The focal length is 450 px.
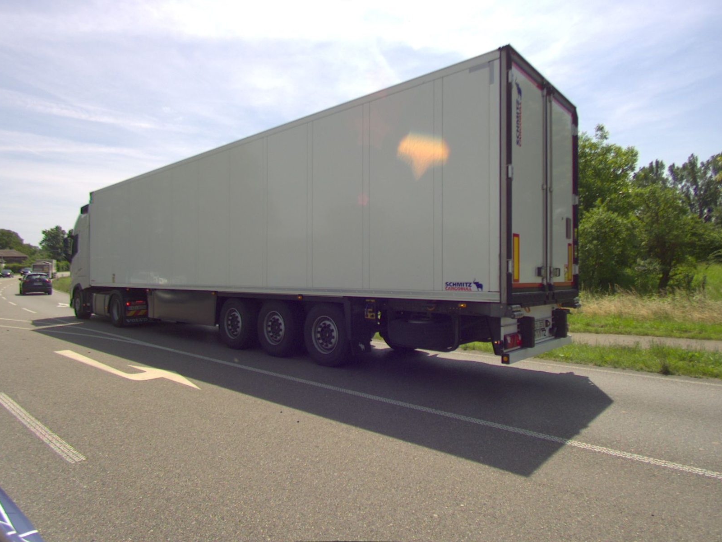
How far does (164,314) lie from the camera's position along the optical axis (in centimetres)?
1231

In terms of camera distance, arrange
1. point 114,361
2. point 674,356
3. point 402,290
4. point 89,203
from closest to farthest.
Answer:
1. point 402,290
2. point 674,356
3. point 114,361
4. point 89,203

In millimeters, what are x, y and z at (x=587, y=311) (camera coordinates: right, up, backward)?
(2332, -403, -4697)

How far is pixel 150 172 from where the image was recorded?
433 inches

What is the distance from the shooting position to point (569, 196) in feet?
15.4

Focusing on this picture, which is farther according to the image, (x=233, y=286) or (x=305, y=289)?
(x=233, y=286)

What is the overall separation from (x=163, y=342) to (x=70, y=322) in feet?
20.3

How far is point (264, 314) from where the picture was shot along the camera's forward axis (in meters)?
8.20

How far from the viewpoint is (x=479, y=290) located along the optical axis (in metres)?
5.36

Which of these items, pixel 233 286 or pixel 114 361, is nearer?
pixel 233 286

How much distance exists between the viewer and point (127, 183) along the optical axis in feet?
39.1

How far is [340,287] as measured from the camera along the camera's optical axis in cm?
680

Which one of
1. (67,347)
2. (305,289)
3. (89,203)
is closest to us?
(305,289)

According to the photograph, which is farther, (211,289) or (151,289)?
(151,289)

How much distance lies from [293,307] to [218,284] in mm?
1937

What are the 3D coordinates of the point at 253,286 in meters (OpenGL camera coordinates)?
(-1.97, -0.28, -8.23)

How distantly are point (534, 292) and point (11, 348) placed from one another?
32.1ft

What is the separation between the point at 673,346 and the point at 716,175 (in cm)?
573

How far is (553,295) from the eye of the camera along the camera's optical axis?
4804 millimetres

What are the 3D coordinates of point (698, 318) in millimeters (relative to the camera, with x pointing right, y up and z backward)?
(8670, -1192, -11806)

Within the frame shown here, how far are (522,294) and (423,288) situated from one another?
1.27 m

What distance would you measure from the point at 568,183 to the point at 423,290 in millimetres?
2086

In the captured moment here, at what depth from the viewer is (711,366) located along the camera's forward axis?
6.77 meters
